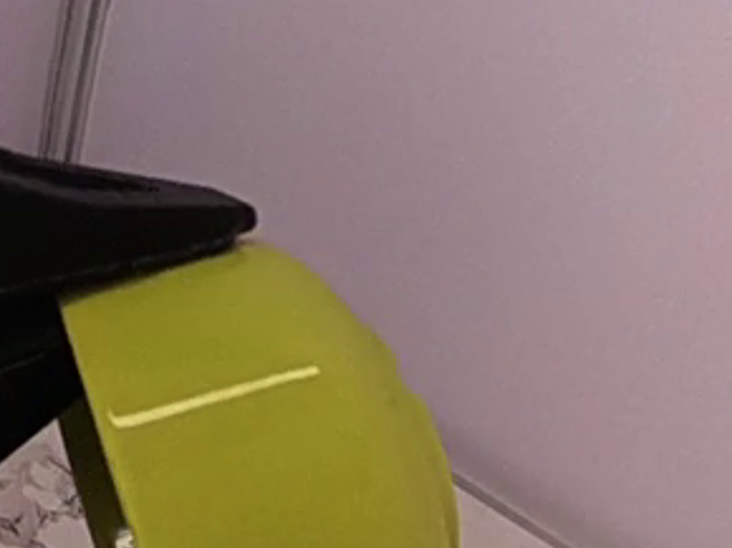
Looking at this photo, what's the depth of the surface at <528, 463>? 628mm
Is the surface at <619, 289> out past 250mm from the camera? yep
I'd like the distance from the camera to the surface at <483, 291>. 609mm
